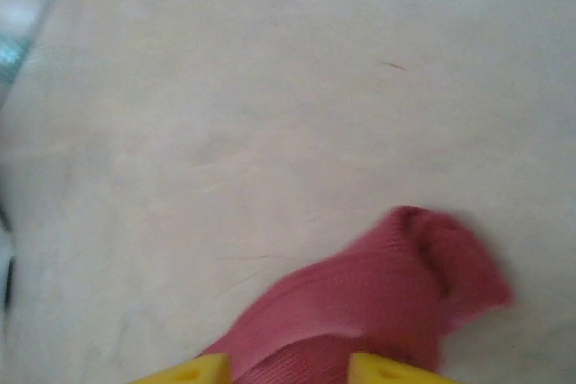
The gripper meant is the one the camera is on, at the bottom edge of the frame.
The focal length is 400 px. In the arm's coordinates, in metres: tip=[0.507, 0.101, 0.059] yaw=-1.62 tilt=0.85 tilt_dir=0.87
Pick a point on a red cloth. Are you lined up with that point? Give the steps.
Red cloth: pixel (417, 275)
Going straight down, the gripper lands at: (336, 355)
Offset right in the image ≈ 0.022 m
Offset up in the image ≈ 0.023 m
Image right, in the arm's axes = (cos(yaw), sin(yaw)) = (cos(-1.62), sin(-1.62)) = (-0.049, -0.999)
Image up, in the arm's axes = (-sin(yaw), cos(yaw)) = (0.999, -0.049)
Move = offset right * image right + offset up * image up = 0.022 * (-0.049, -0.999) + 0.023 * (0.999, -0.049) = (0.022, -0.023) m
New position = tip + move = (0.507, 0.101) + (0.022, -0.023) = (0.529, 0.078) m
Length of the move = sqrt(0.022^2 + (-0.023)^2) = 0.032 m
Lined up (within 0.02 m)? 0.032 >= 0.02, so no
